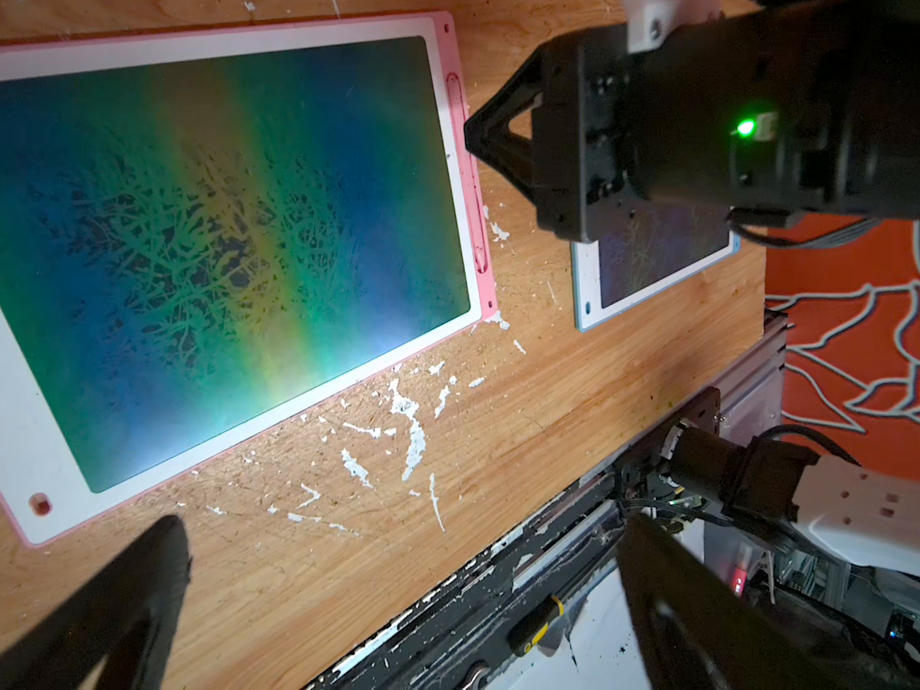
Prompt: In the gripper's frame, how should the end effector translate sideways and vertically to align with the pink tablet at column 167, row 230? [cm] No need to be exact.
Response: Left by 11cm; up by 2cm.

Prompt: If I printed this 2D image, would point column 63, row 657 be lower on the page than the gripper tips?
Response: Yes.

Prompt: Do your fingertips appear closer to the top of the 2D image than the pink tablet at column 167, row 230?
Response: No.

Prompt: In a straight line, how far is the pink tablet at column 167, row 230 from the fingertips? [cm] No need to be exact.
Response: 17cm.

